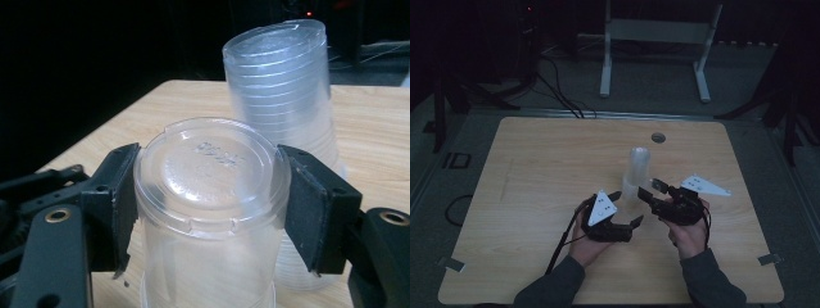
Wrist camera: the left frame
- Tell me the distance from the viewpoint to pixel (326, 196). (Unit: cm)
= 7.3
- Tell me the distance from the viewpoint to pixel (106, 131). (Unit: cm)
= 54.3
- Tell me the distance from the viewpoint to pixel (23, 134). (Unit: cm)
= 84.7
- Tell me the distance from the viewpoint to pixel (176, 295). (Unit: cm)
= 9.2
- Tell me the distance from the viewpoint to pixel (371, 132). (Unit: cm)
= 35.2
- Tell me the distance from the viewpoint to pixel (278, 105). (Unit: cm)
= 14.3
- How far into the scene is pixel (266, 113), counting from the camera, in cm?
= 14.7
